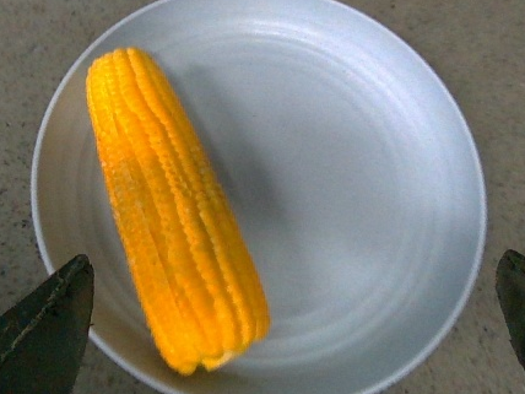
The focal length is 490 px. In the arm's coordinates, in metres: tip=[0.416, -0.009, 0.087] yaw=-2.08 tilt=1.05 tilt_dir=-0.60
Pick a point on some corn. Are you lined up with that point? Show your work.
Corn: at (199, 291)
Where the gripper would land if lowered straight down: (230, 344)
Gap right in the picture ~ -0.014 m
Gap up in the picture ~ 0.019 m
Picture right, in the arm's axes = (cos(yaw), sin(yaw)) = (cos(-2.08), sin(-2.08)) = (-0.487, -0.873)
Picture up, in the arm's axes = (-sin(yaw), cos(yaw)) = (0.873, -0.487)
Move = gap right * picture right + gap up * picture up = -0.014 * (-0.487, -0.873) + 0.019 * (0.873, -0.487) = (0.023, 0.003) m
Target = tip + move = (0.416, -0.009) + (0.023, 0.003) = (0.439, -0.006) m
Distance to move = sqrt(0.023**2 + 0.003**2) = 0.023 m
Lined up (within 0.02 m)? 0.023 >= 0.02, so no
